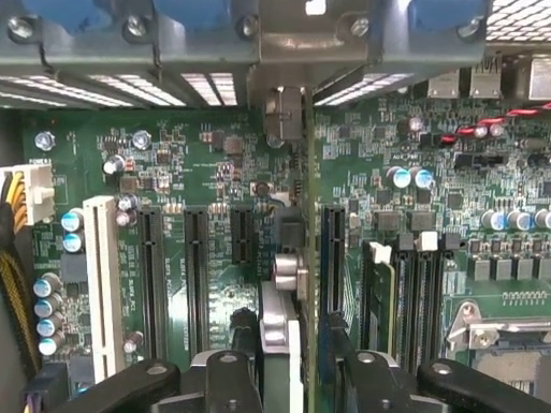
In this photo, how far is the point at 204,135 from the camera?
0.603 ft

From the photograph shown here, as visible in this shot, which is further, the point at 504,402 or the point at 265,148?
the point at 265,148

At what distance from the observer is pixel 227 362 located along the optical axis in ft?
0.348

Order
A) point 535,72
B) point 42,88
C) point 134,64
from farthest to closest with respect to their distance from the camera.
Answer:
1. point 535,72
2. point 42,88
3. point 134,64

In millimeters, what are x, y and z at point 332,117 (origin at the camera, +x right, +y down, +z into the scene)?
(25, -39, 187)

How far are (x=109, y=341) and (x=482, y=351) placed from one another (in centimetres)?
17.5

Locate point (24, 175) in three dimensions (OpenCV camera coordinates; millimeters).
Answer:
(-97, -12, 160)

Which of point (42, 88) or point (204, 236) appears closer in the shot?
point (42, 88)

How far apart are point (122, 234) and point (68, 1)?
13.7 cm

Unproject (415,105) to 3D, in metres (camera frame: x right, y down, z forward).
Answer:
(0.062, -0.045, 0.189)

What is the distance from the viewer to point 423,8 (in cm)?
6.9

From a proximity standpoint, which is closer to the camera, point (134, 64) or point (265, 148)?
point (134, 64)

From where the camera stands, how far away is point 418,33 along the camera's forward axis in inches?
3.07

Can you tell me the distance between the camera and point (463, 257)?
7.94 inches

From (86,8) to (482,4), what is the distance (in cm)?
6.5

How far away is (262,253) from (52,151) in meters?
0.103

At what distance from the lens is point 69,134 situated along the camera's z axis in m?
0.180

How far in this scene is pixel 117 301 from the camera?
0.615 feet

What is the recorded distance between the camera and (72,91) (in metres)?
0.117

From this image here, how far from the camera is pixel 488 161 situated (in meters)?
0.184

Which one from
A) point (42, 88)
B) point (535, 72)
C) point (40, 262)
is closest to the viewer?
point (42, 88)

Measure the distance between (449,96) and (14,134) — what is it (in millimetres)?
186

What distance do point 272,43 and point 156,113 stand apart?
0.385 ft
